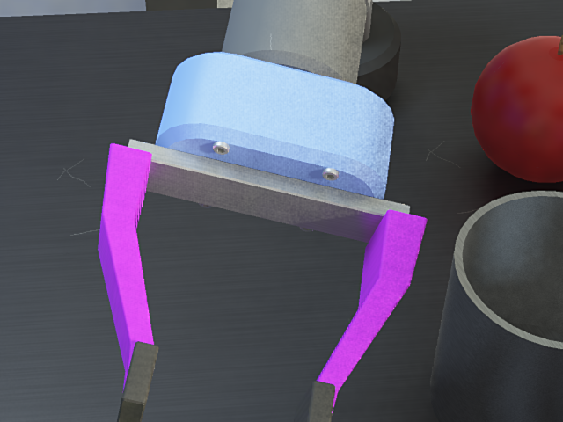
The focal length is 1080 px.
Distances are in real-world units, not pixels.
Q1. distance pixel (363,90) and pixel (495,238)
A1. ~126 millimetres

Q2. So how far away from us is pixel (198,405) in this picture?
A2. ~451 millimetres

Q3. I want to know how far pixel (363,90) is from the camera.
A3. ~337 millimetres

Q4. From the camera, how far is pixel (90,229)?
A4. ~523 millimetres

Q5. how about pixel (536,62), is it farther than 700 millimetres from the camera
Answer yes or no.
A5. No

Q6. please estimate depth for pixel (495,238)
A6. ~435 millimetres

